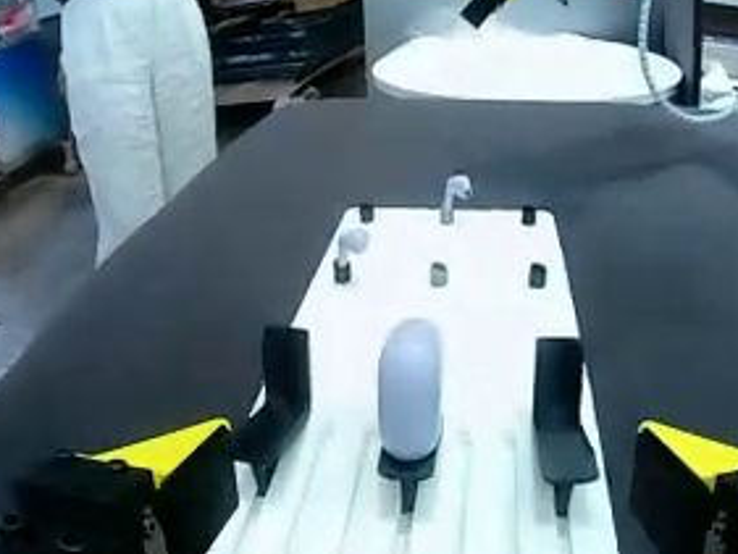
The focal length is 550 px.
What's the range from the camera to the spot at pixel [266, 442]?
8.3 inches
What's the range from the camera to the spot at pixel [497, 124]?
24.3 inches
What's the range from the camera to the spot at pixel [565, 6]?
48.4 inches
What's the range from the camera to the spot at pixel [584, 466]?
7.0 inches
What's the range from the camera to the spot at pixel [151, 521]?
3.1 inches
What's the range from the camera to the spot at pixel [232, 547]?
7.2 inches
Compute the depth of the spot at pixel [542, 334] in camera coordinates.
11.1 inches
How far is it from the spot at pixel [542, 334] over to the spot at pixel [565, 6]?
49.6 inches
